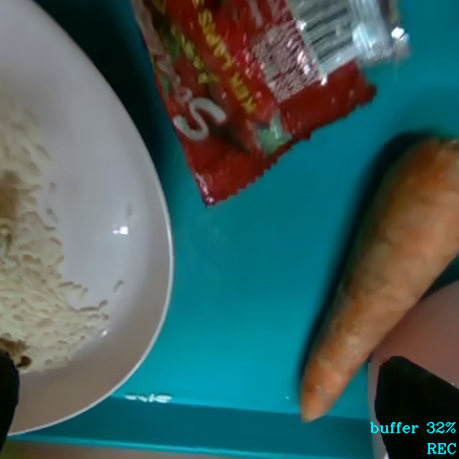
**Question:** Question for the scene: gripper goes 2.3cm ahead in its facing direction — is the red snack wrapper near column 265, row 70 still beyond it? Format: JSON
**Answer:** {"value": true}

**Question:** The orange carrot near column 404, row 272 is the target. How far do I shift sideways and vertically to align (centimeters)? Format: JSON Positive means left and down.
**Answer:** {"left_cm": -6.2, "down_cm": -0.2}

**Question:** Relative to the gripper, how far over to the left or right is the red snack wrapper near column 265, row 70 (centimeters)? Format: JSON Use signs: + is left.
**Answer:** {"left_cm": -1.8}

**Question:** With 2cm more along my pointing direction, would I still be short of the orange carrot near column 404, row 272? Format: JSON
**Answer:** {"value": true}

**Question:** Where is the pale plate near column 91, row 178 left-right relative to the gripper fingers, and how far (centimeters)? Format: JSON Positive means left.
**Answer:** {"left_cm": 3.2}

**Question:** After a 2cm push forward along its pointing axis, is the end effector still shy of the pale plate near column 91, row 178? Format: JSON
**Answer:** {"value": true}

